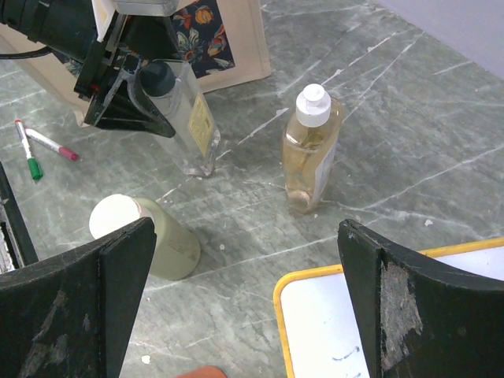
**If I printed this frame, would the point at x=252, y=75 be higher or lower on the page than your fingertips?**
Higher

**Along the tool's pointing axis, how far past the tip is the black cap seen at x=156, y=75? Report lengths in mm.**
198 millimetres

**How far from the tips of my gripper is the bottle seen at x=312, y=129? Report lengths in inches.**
6.1 inches

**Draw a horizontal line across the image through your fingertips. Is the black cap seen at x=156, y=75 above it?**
Yes

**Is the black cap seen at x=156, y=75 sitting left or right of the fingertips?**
Left

